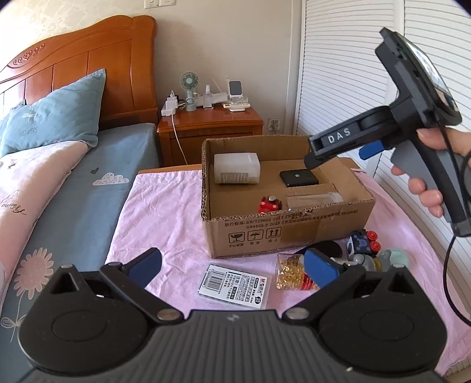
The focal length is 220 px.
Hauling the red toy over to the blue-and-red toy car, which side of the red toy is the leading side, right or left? right
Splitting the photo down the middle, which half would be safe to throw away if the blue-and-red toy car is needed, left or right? left
